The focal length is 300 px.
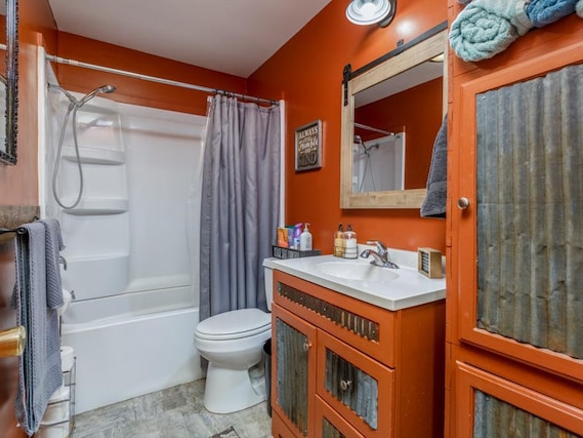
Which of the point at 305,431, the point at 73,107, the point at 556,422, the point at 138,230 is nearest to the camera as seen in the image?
the point at 556,422

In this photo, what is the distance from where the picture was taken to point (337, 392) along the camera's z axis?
3.56 ft

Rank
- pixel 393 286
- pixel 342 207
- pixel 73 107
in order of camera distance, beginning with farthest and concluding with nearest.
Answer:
1. pixel 73 107
2. pixel 342 207
3. pixel 393 286

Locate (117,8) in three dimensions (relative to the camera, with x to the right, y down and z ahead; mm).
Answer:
(-1111, -1344, 1953)

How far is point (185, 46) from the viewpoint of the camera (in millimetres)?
2377

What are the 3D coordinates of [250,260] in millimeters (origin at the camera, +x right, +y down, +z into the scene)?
(-295, 297, 2199)

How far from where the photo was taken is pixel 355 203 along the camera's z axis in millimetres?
1651

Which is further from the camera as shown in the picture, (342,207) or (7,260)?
(342,207)

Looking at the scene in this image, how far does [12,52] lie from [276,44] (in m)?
1.70

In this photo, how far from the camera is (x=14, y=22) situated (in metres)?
1.05

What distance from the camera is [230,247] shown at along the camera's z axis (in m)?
2.16

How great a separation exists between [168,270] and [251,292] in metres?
0.93

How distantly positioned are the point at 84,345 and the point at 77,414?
40cm

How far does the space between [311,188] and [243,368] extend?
3.97ft

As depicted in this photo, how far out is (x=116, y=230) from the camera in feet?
8.08

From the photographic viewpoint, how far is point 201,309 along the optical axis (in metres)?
2.12

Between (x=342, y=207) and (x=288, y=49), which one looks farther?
(x=288, y=49)

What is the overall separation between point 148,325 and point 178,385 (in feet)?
1.58

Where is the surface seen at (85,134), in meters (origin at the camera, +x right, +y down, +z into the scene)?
(-1.55, -0.63, 2.31)

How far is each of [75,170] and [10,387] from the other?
5.54ft

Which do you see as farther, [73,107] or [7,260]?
[73,107]

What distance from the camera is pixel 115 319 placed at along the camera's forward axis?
6.80 feet

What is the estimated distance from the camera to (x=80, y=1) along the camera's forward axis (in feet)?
6.21
